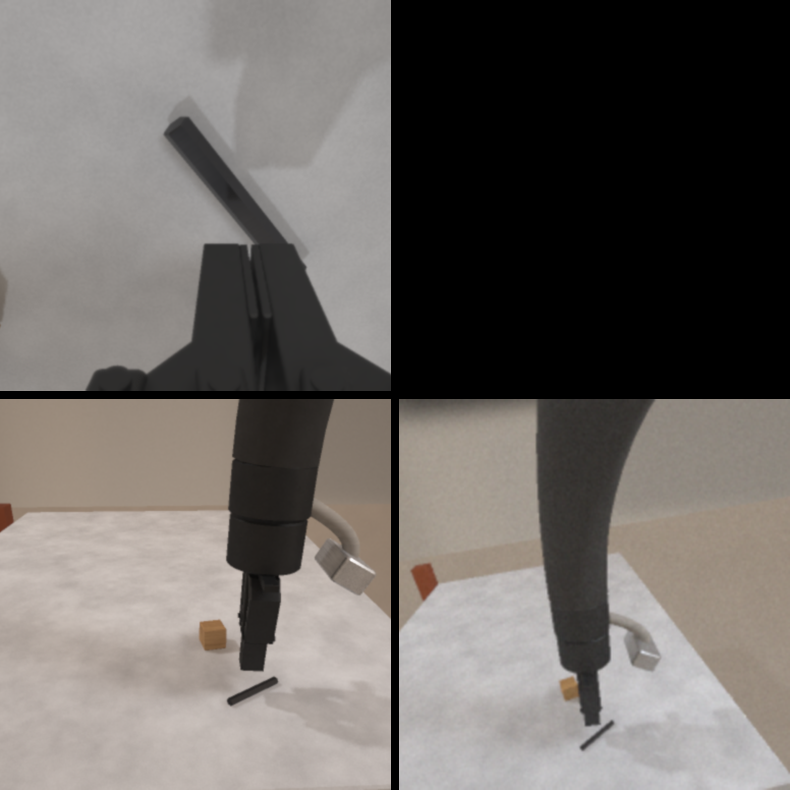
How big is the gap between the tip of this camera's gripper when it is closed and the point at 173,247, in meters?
0.038

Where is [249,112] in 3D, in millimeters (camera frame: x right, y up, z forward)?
(14, 21, 117)

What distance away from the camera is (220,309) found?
0.081 m

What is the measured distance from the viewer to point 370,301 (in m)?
0.149

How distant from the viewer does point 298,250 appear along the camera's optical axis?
0.139 m

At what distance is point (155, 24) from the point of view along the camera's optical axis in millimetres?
106

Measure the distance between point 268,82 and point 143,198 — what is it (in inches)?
1.82

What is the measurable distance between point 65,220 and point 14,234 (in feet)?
0.053

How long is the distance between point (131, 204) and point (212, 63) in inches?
1.76

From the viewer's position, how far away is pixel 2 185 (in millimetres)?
126

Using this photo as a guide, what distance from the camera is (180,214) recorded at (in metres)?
0.132

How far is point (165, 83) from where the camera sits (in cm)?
11.3

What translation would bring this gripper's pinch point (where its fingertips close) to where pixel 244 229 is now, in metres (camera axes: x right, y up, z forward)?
(0.002, 0.010, 0.023)

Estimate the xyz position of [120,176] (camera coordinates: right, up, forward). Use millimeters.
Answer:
(-20, 5, 125)

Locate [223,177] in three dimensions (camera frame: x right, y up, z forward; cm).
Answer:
(0.7, 0.5, 11.8)

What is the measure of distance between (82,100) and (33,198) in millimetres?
33

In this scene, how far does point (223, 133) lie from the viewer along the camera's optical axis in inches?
4.71

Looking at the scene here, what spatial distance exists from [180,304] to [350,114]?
7.8 cm

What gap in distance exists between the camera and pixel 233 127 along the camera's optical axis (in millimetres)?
119

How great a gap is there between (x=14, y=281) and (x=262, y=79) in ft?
0.314
